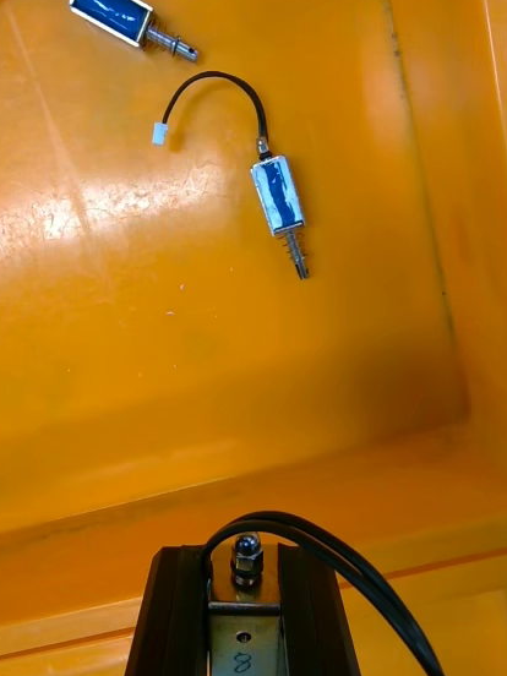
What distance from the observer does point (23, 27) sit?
0.20 meters

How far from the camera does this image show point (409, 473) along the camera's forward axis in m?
0.22

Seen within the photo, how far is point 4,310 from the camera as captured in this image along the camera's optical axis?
231 millimetres

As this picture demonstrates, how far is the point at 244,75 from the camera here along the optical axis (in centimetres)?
20.3

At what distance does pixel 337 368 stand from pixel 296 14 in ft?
0.51

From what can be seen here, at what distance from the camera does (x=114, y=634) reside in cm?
20.1

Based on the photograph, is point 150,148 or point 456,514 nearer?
point 456,514

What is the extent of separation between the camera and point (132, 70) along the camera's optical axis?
0.20 m

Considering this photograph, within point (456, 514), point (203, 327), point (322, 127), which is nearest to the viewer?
point (456, 514)

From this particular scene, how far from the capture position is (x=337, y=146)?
0.21 meters

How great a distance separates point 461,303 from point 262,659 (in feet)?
0.57

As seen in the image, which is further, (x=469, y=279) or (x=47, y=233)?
(x=47, y=233)

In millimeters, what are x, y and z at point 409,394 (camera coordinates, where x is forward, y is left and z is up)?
(240, -77, -28)

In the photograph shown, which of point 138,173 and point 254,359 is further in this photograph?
point 254,359

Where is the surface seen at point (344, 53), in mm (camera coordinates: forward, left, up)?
(201, -38, 120)

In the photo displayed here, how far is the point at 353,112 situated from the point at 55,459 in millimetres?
223

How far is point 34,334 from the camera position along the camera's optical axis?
0.768 ft

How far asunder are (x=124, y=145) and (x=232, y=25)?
0.07 metres

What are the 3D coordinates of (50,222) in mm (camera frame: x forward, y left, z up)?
(220, 94, 54)

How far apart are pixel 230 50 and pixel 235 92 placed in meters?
0.02

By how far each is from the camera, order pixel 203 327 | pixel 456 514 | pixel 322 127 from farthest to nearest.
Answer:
pixel 203 327
pixel 322 127
pixel 456 514

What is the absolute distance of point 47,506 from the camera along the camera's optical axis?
25.8 cm
